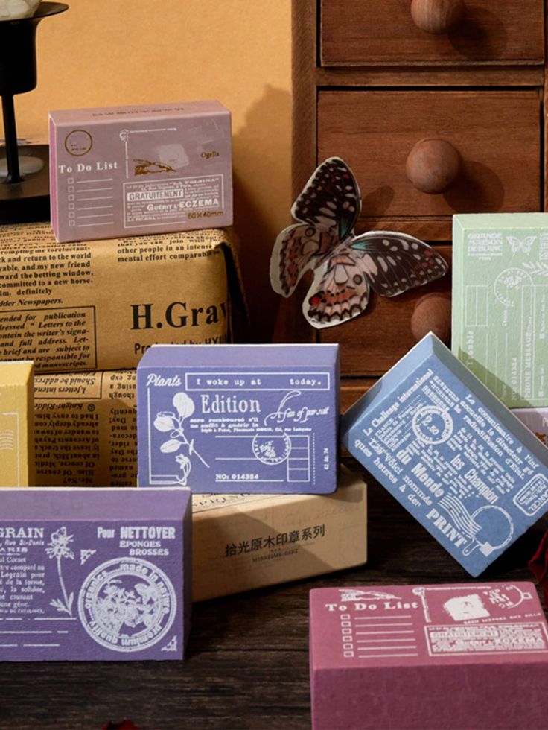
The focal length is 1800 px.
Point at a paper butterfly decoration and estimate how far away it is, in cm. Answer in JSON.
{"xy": [345, 251], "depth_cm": 60.8}
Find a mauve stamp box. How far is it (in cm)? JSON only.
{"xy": [238, 418], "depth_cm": 53.6}
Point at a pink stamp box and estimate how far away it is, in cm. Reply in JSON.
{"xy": [140, 170], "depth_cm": 58.1}
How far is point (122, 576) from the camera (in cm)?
50.9
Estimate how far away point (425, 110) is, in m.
0.591
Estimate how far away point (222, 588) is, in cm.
54.2
